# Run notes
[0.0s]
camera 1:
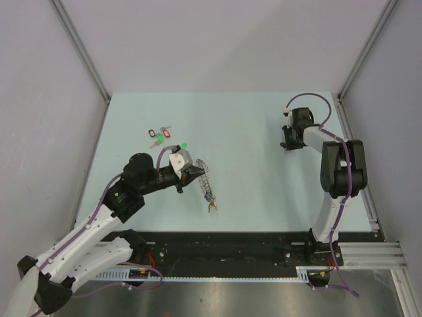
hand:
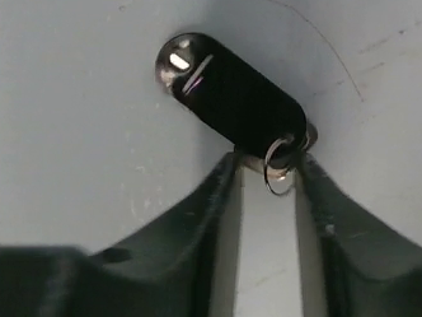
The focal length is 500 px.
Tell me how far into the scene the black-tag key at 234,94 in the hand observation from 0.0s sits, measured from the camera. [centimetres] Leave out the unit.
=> 14.4
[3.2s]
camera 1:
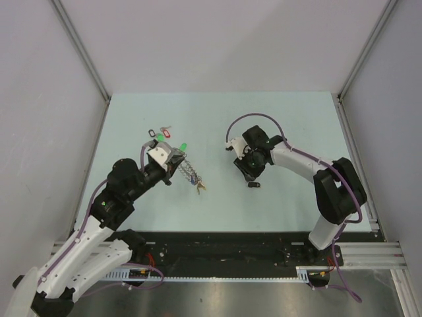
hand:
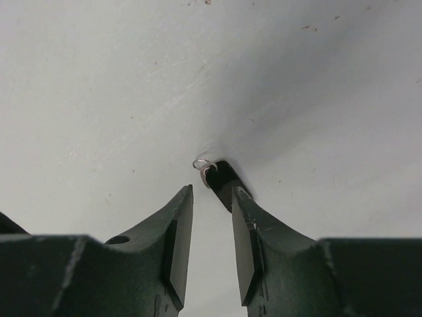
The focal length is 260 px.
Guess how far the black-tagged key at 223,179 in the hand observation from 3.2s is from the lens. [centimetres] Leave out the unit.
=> 18.9
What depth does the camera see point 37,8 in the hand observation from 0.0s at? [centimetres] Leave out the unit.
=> 14.0
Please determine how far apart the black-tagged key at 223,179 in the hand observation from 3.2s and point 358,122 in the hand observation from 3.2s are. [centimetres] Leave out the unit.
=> 9.8
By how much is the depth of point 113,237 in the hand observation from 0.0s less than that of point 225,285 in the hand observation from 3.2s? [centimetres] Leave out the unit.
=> 7.5
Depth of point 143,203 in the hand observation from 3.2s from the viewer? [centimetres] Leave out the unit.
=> 21.1
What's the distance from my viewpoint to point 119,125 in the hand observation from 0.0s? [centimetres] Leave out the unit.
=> 15.3
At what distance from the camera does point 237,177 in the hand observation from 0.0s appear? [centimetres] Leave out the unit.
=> 12.5
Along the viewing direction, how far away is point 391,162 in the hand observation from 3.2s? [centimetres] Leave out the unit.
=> 17.6
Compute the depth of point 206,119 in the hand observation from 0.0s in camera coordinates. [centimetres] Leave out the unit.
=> 14.7
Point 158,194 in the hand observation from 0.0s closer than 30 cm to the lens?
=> yes
